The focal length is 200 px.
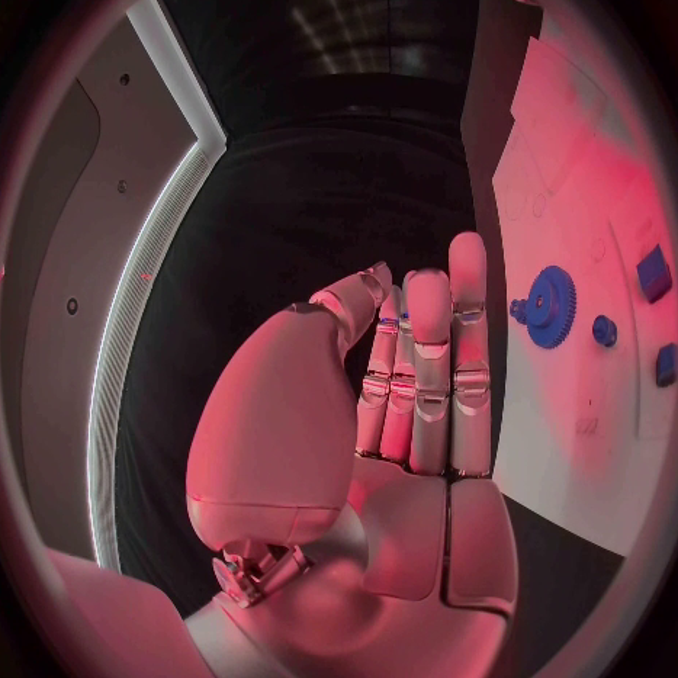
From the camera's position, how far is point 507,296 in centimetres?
20.4

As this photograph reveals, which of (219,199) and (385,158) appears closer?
(385,158)

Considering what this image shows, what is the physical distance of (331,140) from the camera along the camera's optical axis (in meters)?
0.913

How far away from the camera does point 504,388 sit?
186mm

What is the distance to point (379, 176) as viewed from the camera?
0.786 meters

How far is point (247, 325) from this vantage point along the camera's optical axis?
0.744 m

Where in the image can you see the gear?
(548, 301)

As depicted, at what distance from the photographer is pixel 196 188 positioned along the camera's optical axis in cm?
112.4

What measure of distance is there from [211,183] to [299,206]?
0.917 m

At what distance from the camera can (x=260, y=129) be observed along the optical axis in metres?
1.122

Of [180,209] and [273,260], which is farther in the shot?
[180,209]

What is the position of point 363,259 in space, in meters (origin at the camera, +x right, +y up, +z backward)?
(0.091, 0.238, -0.709)

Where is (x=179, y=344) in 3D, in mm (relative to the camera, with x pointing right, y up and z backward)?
(-809, -21, -808)

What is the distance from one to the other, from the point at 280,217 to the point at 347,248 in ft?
1.225

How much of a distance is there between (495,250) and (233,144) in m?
1.890

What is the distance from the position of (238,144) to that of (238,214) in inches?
30.73

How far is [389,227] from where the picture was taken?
28.32 inches

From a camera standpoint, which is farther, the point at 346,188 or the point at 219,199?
the point at 219,199
